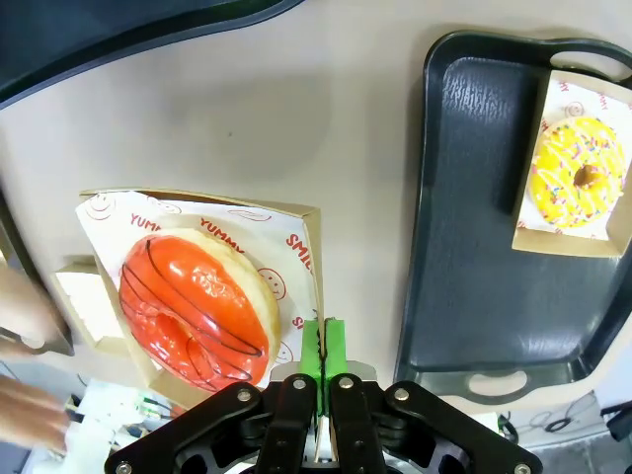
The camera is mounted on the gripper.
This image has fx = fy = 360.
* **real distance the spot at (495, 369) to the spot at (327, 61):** 0.398 meters
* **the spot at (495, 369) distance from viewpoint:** 0.395 meters
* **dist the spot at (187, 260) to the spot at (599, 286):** 0.408 meters
